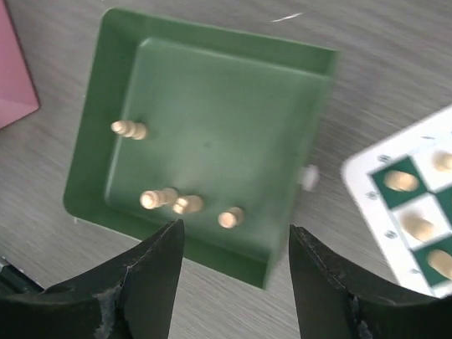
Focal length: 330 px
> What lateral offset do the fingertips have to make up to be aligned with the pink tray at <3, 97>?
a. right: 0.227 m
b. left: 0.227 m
b
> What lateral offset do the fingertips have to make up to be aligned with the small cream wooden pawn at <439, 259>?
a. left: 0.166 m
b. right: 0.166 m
b
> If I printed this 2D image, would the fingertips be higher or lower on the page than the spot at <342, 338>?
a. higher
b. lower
a
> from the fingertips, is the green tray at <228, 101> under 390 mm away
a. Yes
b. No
a
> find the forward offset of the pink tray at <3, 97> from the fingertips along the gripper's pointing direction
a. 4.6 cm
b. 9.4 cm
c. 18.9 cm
c
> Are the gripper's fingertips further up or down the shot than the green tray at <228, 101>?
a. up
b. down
b
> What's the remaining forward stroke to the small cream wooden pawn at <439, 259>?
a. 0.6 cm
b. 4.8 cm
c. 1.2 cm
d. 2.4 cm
b
